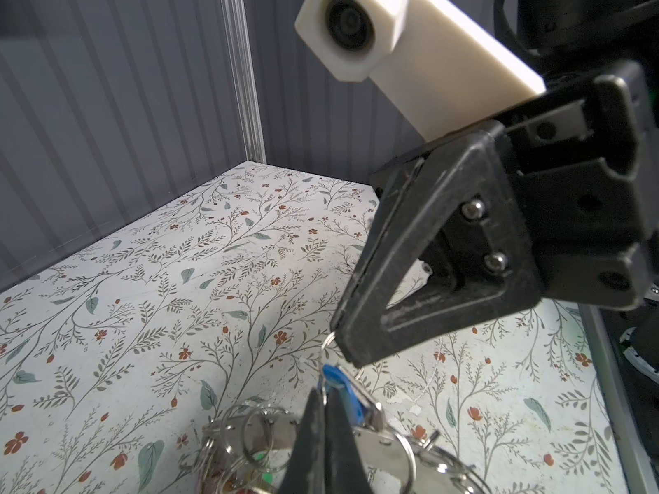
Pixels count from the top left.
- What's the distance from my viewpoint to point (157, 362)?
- The camera is 11.8 in from point (157, 362).
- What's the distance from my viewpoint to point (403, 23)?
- The camera is 3.7 in from point (403, 23).
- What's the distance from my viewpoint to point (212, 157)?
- The camera is 26.9 in from point (212, 157).
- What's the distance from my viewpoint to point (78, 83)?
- The camera is 16.6 in from point (78, 83).
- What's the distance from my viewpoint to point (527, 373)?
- The camera is 11.4 in from point (527, 373).
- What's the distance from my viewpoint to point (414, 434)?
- The camera is 9.7 in from point (414, 434).
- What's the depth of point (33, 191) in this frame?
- 16.1 in or so.
